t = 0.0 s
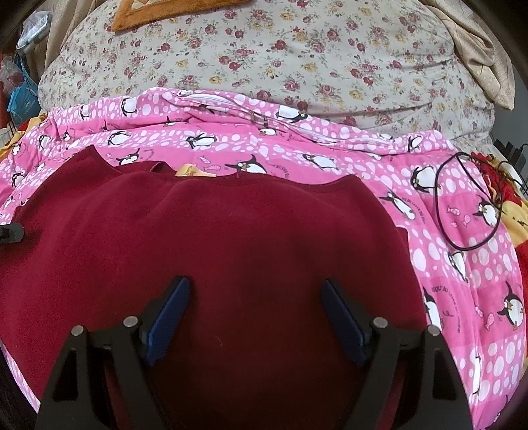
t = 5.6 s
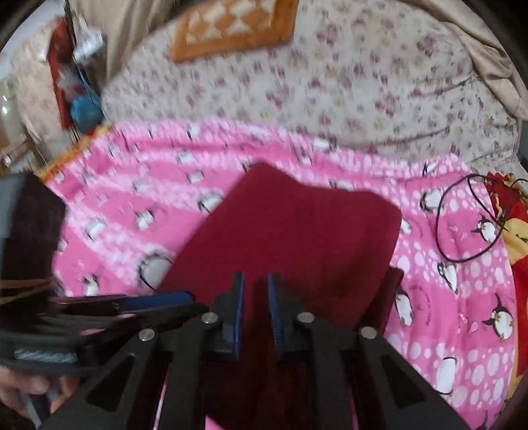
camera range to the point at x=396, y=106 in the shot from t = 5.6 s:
34.1 cm
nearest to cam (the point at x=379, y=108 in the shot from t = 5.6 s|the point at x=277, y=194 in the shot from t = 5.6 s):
The point at x=277, y=194 in the shot from t = 5.6 s
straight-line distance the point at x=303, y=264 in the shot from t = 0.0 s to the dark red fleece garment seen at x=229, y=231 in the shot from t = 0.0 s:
5.2 cm
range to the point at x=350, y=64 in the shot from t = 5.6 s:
34.9 cm
